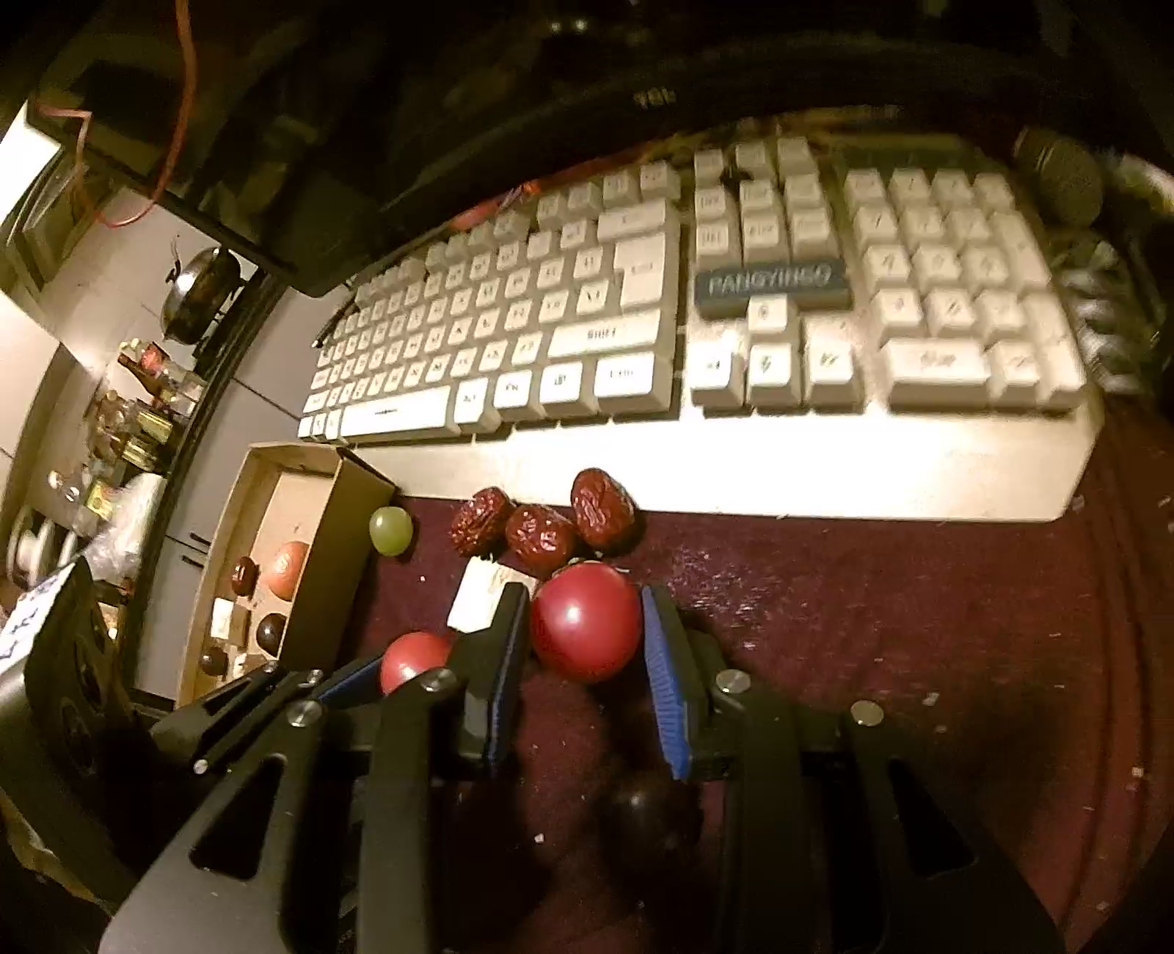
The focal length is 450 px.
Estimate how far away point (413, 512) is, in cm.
21.4
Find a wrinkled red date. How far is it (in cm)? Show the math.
Location: (478, 525)
Endpoints: (457, 551), (504, 493)
Span in pixels = √((504 - 457)² + (551 - 493)²) = 75 px
Physical span ≈ 3.0 cm
Distance from the camera = focal length × physical span / span in pixels = 450 × 3.0 / 75 = 18.0 cm
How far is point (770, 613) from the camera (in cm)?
11.7
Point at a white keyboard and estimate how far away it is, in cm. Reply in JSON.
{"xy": [862, 343], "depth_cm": 12.1}
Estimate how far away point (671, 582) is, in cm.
13.6
